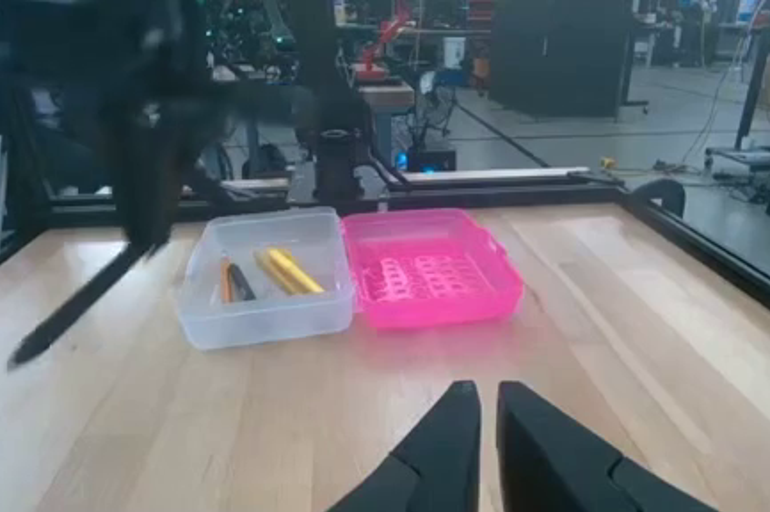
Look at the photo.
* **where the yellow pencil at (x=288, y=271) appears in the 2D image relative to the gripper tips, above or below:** Above.
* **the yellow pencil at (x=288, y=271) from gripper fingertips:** 0.423m.
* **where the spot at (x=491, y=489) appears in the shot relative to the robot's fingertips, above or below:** Below.
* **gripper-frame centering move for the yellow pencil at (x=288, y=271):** Left: 0.139m; down: 0.084m.
